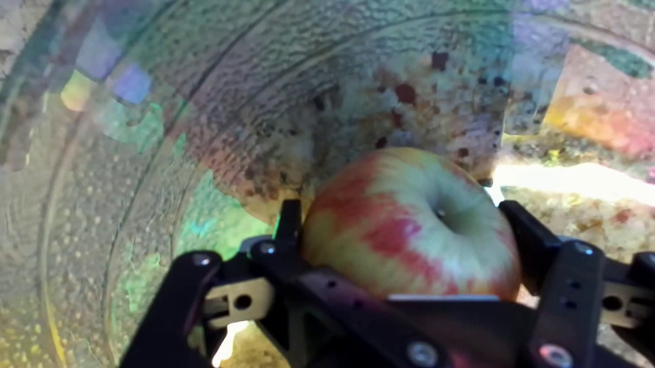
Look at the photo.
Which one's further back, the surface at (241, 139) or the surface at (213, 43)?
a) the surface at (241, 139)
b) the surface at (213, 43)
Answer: a
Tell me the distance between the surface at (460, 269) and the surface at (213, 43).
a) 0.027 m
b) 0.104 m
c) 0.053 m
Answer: b
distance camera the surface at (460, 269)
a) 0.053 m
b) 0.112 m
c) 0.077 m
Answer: b
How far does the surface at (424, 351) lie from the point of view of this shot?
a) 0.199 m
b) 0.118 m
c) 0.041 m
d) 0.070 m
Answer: d
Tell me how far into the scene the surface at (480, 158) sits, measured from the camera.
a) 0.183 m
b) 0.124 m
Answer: a
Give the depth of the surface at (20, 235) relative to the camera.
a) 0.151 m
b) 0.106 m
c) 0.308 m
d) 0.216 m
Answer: b
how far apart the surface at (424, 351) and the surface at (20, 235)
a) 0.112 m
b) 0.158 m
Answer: a
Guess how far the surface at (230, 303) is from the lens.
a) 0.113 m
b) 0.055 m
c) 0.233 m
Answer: a
